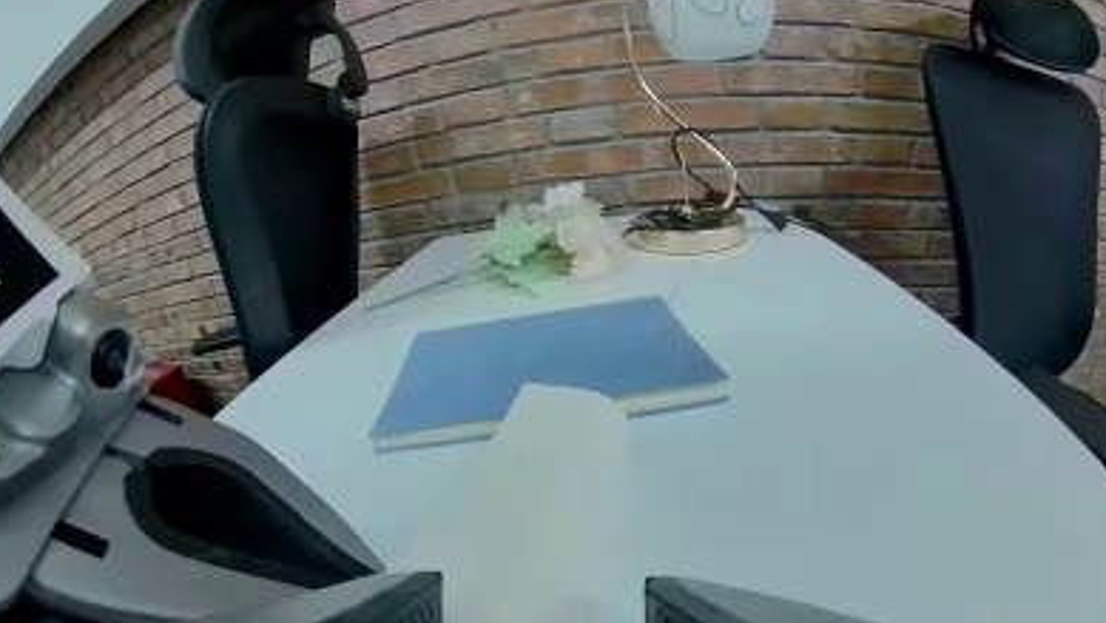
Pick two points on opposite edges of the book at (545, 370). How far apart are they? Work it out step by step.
Actual span ~ 20.9 cm
Endpoints: (390, 393), (699, 348)
Apparent span = sqrt((699 - 390)**2 + (393 - 348)**2) = 312 px
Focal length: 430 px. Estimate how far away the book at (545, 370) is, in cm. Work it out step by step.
Distance = focal length * actual span / apparent span = 430 * 20.9 / 312 = 28.8 cm
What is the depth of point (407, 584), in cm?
10.2
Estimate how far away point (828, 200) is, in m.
0.66
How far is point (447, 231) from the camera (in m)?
0.80
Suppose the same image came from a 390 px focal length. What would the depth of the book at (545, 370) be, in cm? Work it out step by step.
Distance = focal length * actual span / apparent span = 390 * 20.9 / 312 = 26.1 cm
